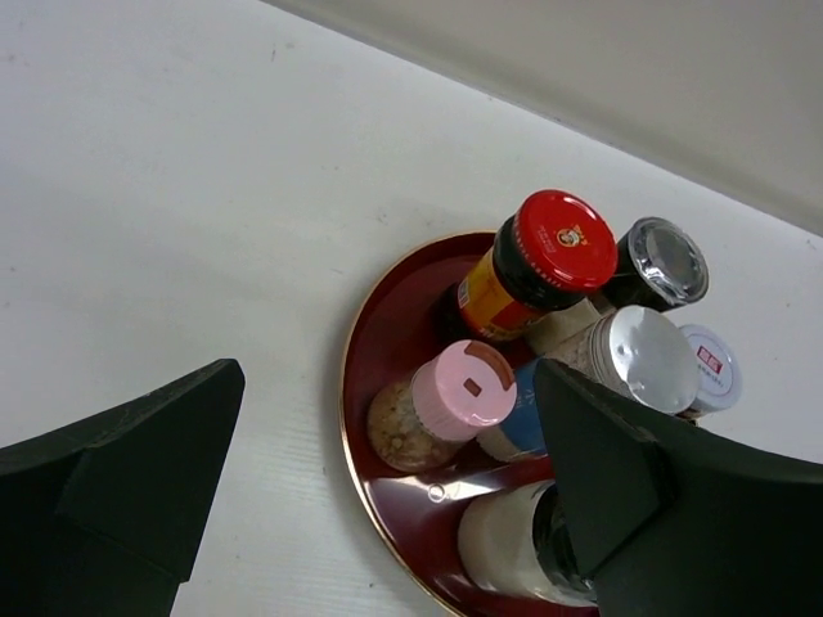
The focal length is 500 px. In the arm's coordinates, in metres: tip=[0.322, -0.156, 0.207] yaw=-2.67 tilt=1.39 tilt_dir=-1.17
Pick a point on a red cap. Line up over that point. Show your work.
Red cap: at (563, 238)
Going straight down, the gripper lands at: (280, 481)
Error right in the picture ≈ 0.121 m
Error up in the picture ≈ 0.117 m
Picture right, in the arm's axes = (cos(yaw), sin(yaw)) = (cos(-2.67), sin(-2.67)) = (-0.891, -0.454)
Picture up, in the arm's axes = (-sin(yaw), cos(yaw)) = (0.454, -0.891)
Move = error right * picture right + error up * picture up = 0.121 * (-0.891, -0.454) + 0.117 * (0.454, -0.891) = (-0.055, -0.159) m
Goal = tip + move = (0.322, -0.156) + (-0.055, -0.159) = (0.267, -0.315) m
Length of the move = sqrt((-0.055)^2 + (-0.159)^2) = 0.168 m
Lined up before the move (within 0.02 m)? 0.168 >= 0.02, so no
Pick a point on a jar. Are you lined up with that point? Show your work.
Jar: at (461, 392)
Going straight down, the gripper lands at: (280, 481)
Error right in the picture ≈ 0.069 m
Error up in the picture ≈ 0.029 m
Picture right, in the arm's axes = (cos(yaw), sin(yaw)) = (cos(-2.67), sin(-2.67)) = (-0.891, -0.454)
Picture up, in the arm's axes = (-sin(yaw), cos(yaw)) = (0.454, -0.891)
Move = error right * picture right + error up * picture up = 0.069 * (-0.891, -0.454) + 0.029 * (0.454, -0.891) = (-0.048, -0.057) m
Goal = tip + move = (0.322, -0.156) + (-0.048, -0.057) = (0.274, -0.213) m
Length of the move = sqrt((-0.048)^2 + (-0.057)^2) = 0.075 m
Lined up (within 0.02 m)? 0.075 >= 0.02, so no
